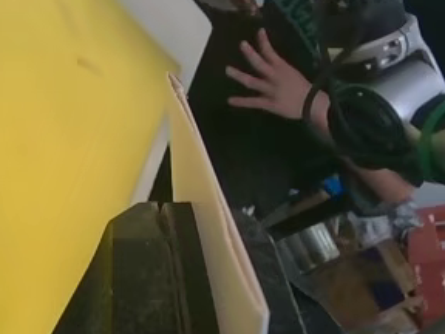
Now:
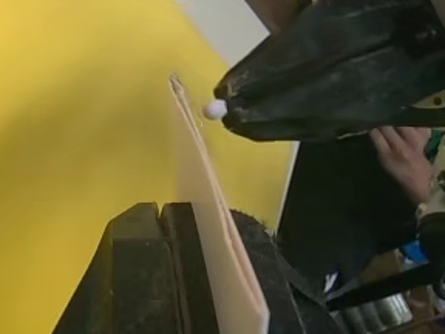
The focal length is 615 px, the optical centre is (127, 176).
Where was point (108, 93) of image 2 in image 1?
out of view
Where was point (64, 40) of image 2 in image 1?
out of view
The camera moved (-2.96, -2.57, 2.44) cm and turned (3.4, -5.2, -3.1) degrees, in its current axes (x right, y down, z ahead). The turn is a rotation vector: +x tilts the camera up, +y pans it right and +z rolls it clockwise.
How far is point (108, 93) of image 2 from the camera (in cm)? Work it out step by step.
In image 1: out of view, so can't triangulate
Depth by eye ≈ 28.4 cm
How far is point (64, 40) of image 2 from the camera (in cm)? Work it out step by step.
In image 1: out of view, so can't triangulate
Depth by eye ≈ 28.1 cm
